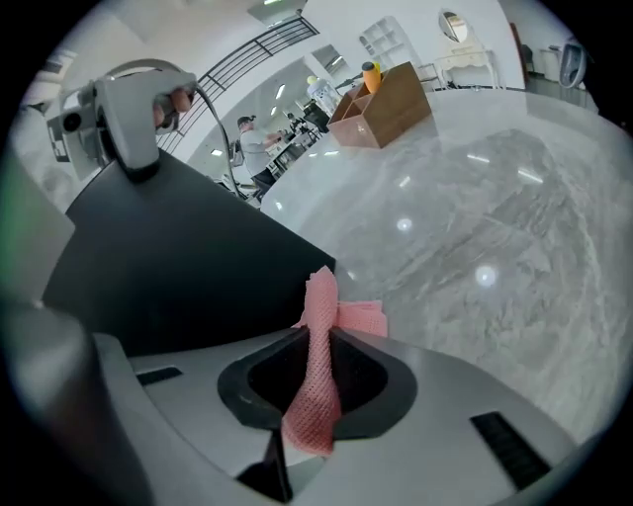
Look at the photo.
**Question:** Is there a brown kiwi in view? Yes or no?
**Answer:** no

**Question:** What is the depth value of the cloth? Round it. It may not be in the frame, in which case answer 'can't see it'.
**Answer:** 4 inches

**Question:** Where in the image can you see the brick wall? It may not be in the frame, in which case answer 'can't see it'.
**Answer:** can't see it

